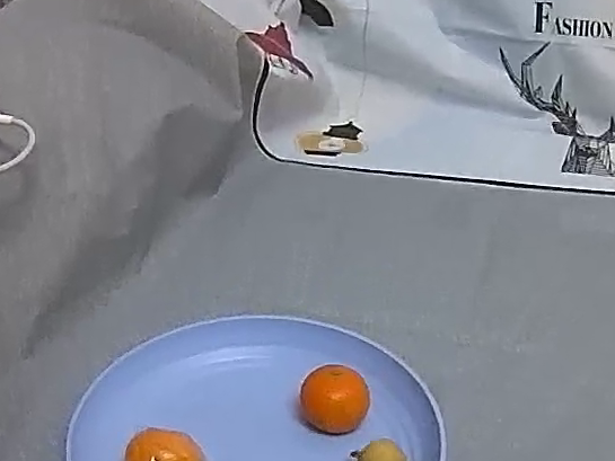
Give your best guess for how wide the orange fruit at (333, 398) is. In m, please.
The width across the orange fruit at (333, 398) works out to 0.038 m.
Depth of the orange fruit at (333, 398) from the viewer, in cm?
Relative to the camera, the orange fruit at (333, 398) sits at a depth of 45.8 cm.
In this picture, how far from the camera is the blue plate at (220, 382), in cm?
In this image, the depth of the blue plate at (220, 382) is roughly 49.2 cm.
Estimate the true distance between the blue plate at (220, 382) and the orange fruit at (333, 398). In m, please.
The vector from the blue plate at (220, 382) to the orange fruit at (333, 398) has a length of 0.076 m.
